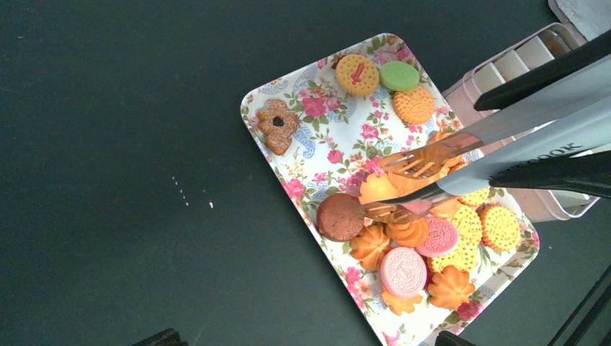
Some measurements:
Check which of point (x=393, y=19) and the cookies at (x=432, y=238) is farther from the camera.
Point (x=393, y=19).
How far away does the orange cookie at (x=378, y=189) sit from the point where this was shot? (Unit: cm)
30 centimeters.
How far is point (x=287, y=234) from where the picture was taken? (Unit: cm)
29 centimeters.
Need depth of point (x=285, y=262) from the camera. (Unit: cm)
28 centimeters.
Looking at this photo, is point (x=263, y=264) or point (x=354, y=60) farther from where the picture was taken?
Point (x=354, y=60).
depth from camera for point (x=166, y=102)
(Unit: cm)
29 centimeters.
Distance of point (x=207, y=79) from the lens? (Unit: cm)
31 centimeters.
